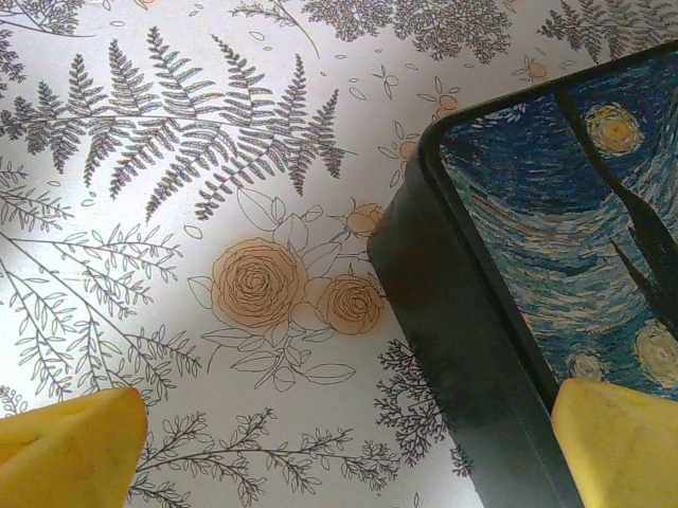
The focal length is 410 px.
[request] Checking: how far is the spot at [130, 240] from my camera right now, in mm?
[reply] 175
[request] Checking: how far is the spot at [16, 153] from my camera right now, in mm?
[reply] 178
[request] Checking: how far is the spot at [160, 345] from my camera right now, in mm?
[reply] 165
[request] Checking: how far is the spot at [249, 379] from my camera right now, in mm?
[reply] 166
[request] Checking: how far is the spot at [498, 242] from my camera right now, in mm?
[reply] 107
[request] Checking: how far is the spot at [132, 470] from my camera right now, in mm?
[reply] 91
